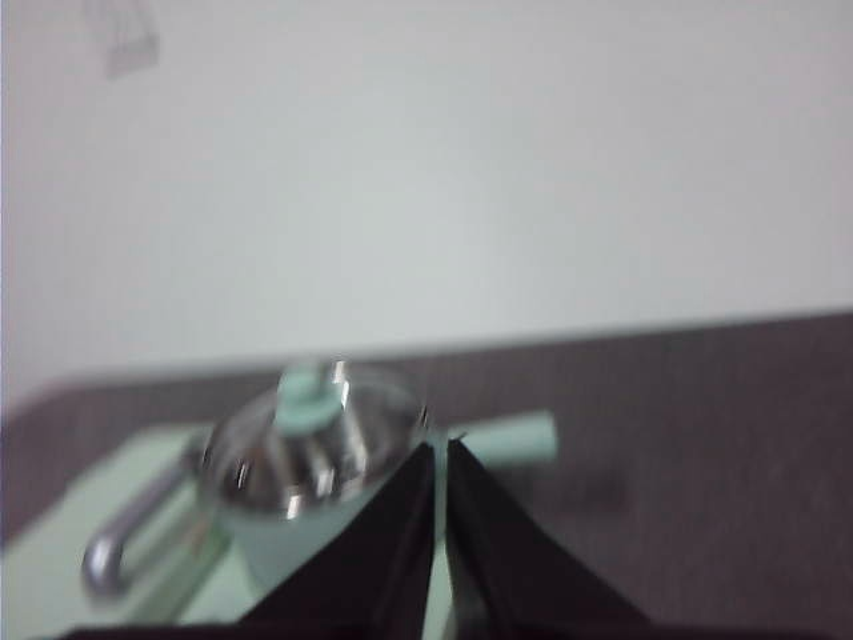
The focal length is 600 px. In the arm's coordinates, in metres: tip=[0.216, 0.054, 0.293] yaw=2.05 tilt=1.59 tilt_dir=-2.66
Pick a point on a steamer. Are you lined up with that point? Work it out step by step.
Steamer: at (287, 527)
Going straight down, the gripper lands: below the image
Error right in the image ≈ -0.124 m
Error up in the image ≈ 0.180 m
Image right, in the arm's axes = (cos(yaw), sin(yaw)) = (cos(2.05), sin(2.05)) = (-0.461, 0.887)
Image up, in the arm's axes = (-sin(yaw), cos(yaw)) = (-0.887, -0.461)
Move = error right × image right + error up × image up = -0.124 × (-0.461, 0.887) + 0.180 × (-0.887, -0.461) = (-0.102, -0.193) m
Target = tip + move = (0.216, 0.054) + (-0.102, -0.193) = (0.114, -0.139) m
Distance to move = √((-0.102)² + (-0.193)²) = 0.218 m
Lined up (within 0.02 m)? 0.218 ≥ 0.02, so no
